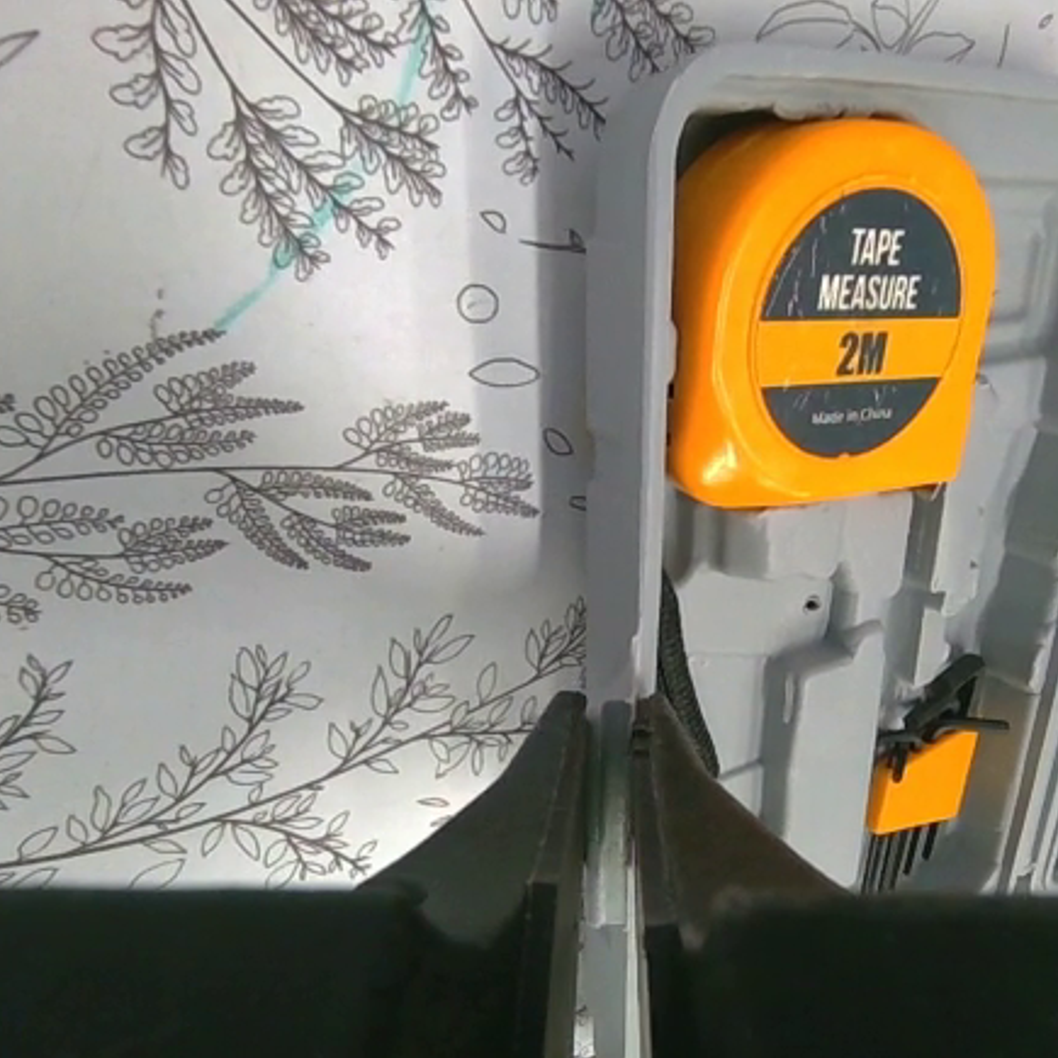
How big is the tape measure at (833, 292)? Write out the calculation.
Physical size ≈ 5.5 cm
Opposite edges: (827, 498), (839, 121)
Apparent size = sqrt((839 - 827)^2 + (498 - 121)^2) = 377 px
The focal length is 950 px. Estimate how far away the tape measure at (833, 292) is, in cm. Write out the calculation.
Distance = focal length * physical size / apparent size = 950 * 5.5 / 377 = 13.9 cm
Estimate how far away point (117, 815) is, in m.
0.14
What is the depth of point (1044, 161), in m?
0.17
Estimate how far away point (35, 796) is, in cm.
12.8
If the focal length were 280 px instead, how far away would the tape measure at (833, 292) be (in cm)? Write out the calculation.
Distance = focal length * physical size / apparent size = 280 * 5.5 / 377 = 4.1 cm
